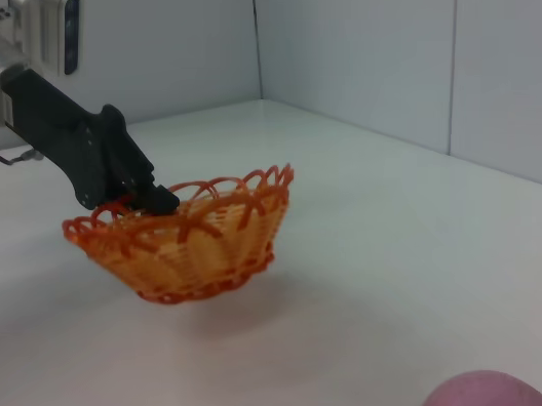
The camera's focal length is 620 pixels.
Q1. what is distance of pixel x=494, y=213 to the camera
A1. 20.4 in

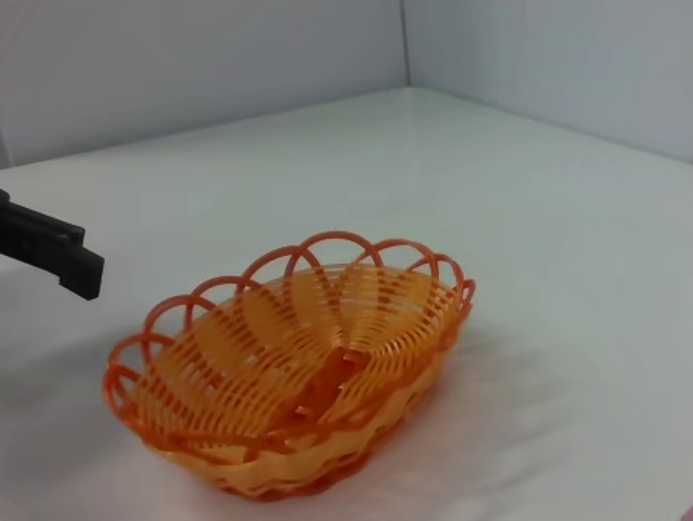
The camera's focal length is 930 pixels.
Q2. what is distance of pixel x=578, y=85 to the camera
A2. 28.8 in

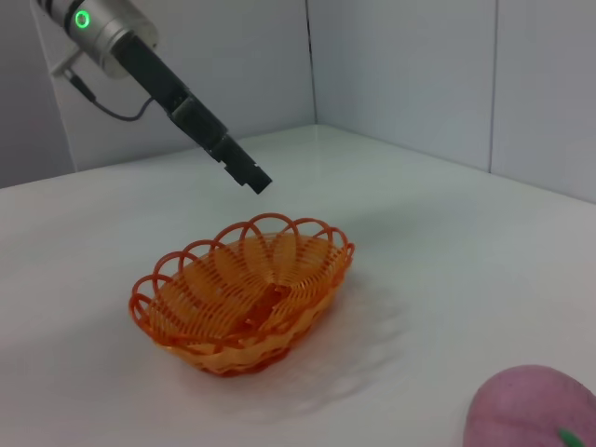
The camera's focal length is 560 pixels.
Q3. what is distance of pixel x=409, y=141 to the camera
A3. 30.2 in

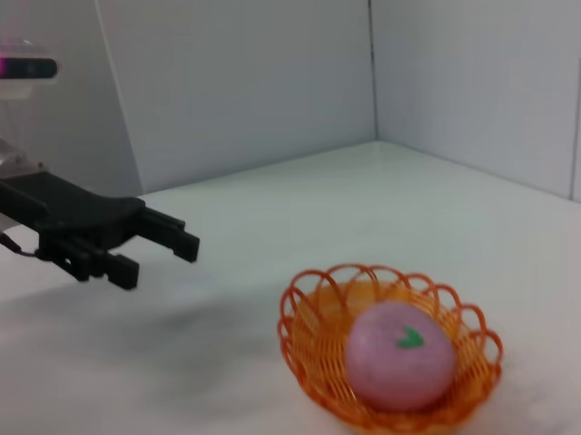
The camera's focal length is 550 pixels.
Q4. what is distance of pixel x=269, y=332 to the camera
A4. 17.0 in

